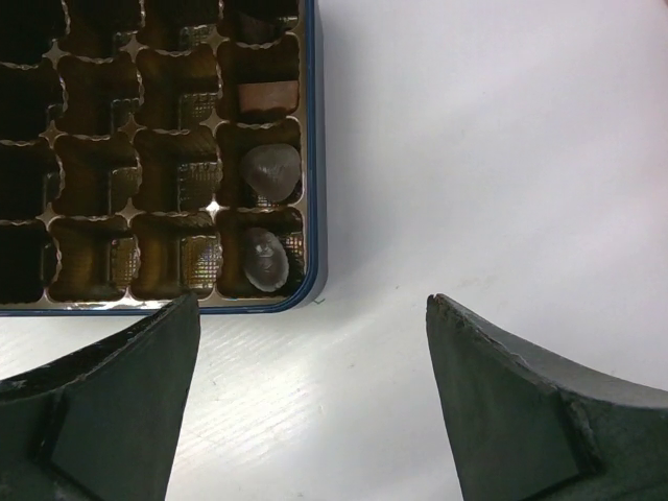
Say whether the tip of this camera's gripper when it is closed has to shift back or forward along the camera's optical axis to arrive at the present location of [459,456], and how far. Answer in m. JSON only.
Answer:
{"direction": "back", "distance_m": 0.034}

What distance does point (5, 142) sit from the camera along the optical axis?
229 millimetres

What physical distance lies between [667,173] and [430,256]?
133mm

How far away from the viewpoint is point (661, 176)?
0.248m

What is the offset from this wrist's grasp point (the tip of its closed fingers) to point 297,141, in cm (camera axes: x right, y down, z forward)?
(-1.1, -7.3, 8.2)

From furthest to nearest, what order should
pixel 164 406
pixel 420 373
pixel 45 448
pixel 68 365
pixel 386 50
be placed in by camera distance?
1. pixel 386 50
2. pixel 420 373
3. pixel 164 406
4. pixel 68 365
5. pixel 45 448

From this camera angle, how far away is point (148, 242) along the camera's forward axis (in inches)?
9.04

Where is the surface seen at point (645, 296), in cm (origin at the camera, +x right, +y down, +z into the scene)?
(16.3, 2.4, 24.2)

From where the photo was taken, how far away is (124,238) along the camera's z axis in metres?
0.257

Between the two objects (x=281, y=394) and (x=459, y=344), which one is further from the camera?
(x=281, y=394)

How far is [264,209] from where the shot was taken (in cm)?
21.6

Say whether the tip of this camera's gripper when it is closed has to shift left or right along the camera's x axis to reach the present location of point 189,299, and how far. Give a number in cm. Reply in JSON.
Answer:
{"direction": "left", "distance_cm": 3.6}

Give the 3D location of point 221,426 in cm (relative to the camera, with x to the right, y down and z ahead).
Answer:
(-6.3, 9.9, 25.0)

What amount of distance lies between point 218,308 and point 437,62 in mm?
186

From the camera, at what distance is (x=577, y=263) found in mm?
246

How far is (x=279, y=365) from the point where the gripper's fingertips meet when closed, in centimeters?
11.5

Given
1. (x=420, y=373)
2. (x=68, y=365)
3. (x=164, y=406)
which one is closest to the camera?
(x=68, y=365)

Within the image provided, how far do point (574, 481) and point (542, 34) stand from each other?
264 millimetres

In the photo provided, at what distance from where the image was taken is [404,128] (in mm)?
261

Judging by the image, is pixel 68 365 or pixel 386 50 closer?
pixel 68 365

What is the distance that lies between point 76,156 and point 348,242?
15.5 centimetres

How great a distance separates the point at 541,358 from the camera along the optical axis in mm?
93

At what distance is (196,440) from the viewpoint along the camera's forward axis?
250mm

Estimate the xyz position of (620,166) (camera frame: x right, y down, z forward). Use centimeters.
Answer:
(15.5, -4.6, 25.0)

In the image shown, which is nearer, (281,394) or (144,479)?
(144,479)

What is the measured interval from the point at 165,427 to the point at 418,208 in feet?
0.597

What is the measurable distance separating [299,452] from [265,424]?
0.024 m
